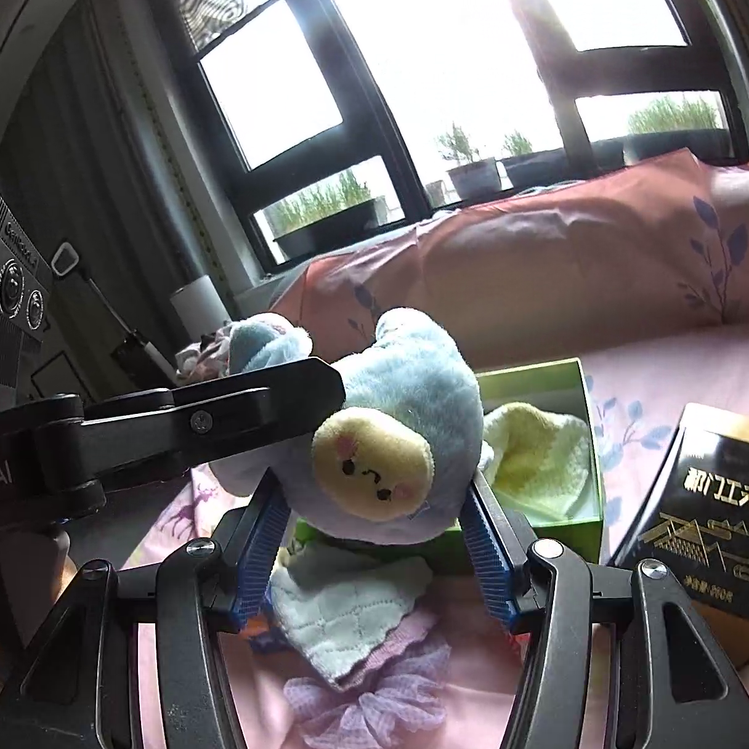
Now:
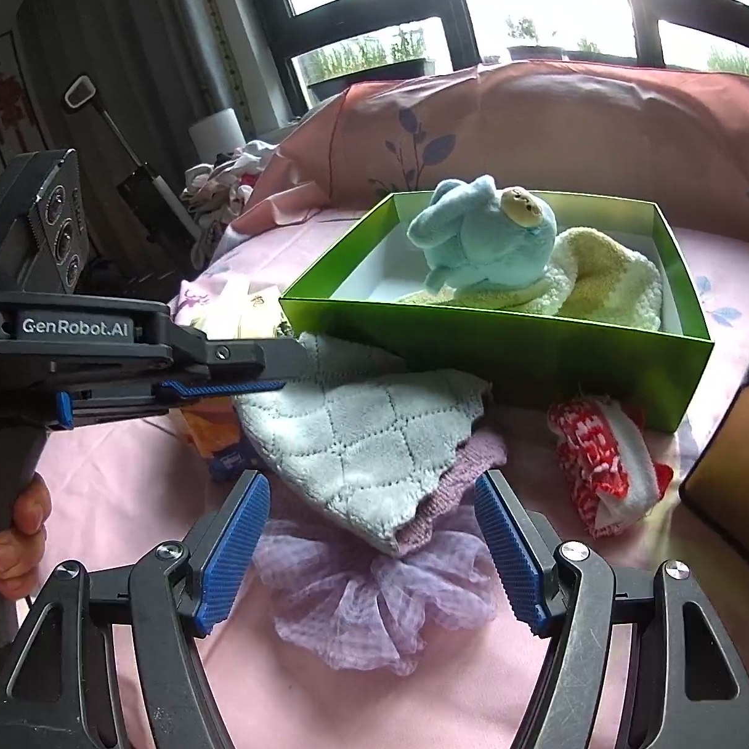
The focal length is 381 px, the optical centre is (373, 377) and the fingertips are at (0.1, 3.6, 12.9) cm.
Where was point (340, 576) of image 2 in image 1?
[342, 707]
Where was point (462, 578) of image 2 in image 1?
[414, 700]
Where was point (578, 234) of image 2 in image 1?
[509, 411]
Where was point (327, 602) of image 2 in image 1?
[335, 722]
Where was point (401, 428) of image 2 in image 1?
[357, 614]
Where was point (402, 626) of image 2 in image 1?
[378, 731]
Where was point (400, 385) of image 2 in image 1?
[364, 581]
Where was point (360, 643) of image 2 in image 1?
[355, 741]
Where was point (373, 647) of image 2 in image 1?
[363, 743]
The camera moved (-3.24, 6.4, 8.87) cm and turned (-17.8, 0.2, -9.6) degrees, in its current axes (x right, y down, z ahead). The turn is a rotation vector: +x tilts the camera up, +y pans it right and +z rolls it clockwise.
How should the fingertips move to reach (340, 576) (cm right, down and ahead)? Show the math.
In image 1: (342, 707)
Lens distortion: too large to triangulate
Estimated depth: about 14.4 cm
Right of the camera: about -1.4 cm
Down from the camera: about 8.4 cm
Offset = (right, down, depth) - fingertips = (-1.4, 8.4, 14.4) - (0.1, 3.6, 12.9) = (-1.5, 4.8, 1.5) cm
Between the fingers? no
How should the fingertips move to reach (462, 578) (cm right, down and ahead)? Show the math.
In image 1: (414, 700)
Lens distortion: too large to triangulate
Estimated depth: about 13.4 cm
Right of the camera: about 3.6 cm
Down from the camera: about 8.0 cm
Offset = (right, down, depth) - fingertips = (3.6, 8.0, 13.4) - (0.1, 3.6, 12.9) = (3.5, 4.4, 0.5) cm
Between the fingers? no
